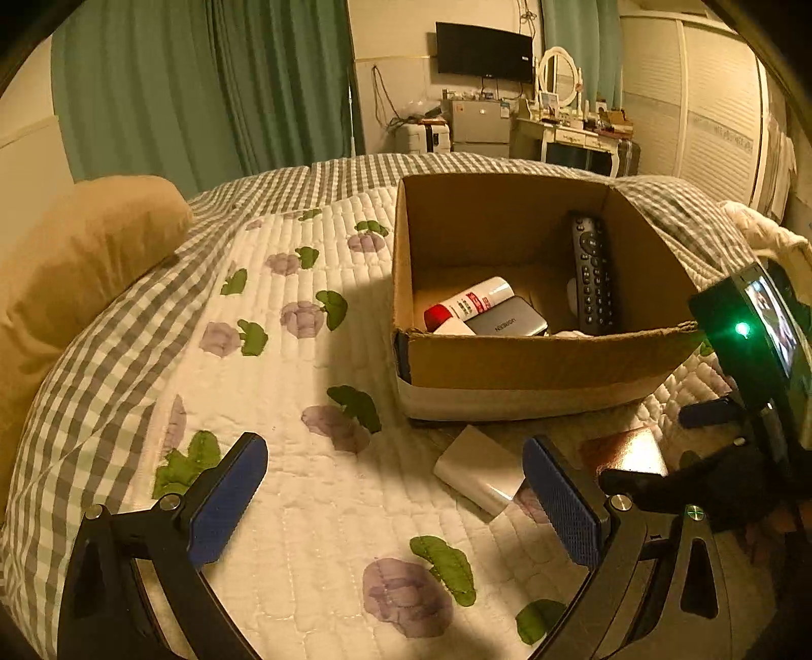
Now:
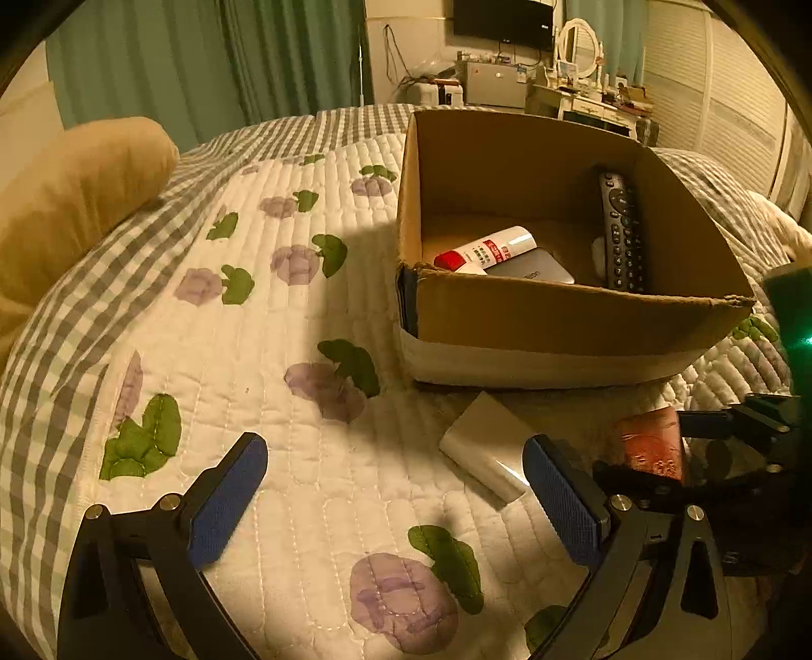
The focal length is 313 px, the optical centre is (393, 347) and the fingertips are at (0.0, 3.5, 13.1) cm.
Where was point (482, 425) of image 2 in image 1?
[469, 453]
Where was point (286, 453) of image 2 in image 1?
[307, 479]
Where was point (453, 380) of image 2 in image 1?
[443, 416]
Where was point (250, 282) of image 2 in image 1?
[264, 335]
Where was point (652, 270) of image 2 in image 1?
[621, 304]
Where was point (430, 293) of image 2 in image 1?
[419, 351]
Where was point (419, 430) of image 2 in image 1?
[416, 459]
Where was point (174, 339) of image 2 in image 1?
[207, 386]
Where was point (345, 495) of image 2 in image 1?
[356, 512]
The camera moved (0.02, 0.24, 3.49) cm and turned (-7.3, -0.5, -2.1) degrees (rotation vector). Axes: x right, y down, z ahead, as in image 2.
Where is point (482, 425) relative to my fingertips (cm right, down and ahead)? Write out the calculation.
Match in image 1: (469, 453)
Lens distortion: too large to triangulate
Depth ≈ 15.9 cm
Right of the camera ≈ 4.7 cm
Down from the camera ≈ 4.2 cm
From the fingertips = (right, down, depth) − fingertips = (4.7, 4.2, 15.9) − (0.0, 3.5, 13.1) = (4.7, 0.7, 2.8) cm
If I closed now, would that point be between the fingertips? no
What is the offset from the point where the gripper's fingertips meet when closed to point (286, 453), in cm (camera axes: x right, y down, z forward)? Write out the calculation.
Match in image 1: (307, 479)
Lens distortion: small
Corrected for the turn = (307, 479) rotated by (7.3, 0.5, 2.1) degrees = (310, 431)
Disparity in x = 310 − 286 = 24 px
Pixels from centre = 310 − 393 = -83 px
Depth = (focal length × move right − pixels from centre × move ahead) / disparity = (313 × 0.02 − (-83) × 3.49) / 24 = (6.26 − (-289.67)) / 24 = 295.93 / 24 = 12.3 cm
Right of the camera ≈ -4.6 cm
Down from the camera ≈ 4.5 cm
From the fingertips = (right, down, depth) − fingertips = (-4.6, 4.5, 12.3) − (0.0, 3.5, 13.1) = (-4.6, 1.0, -0.8) cm
If I closed now, would that point be between the fingertips? maybe
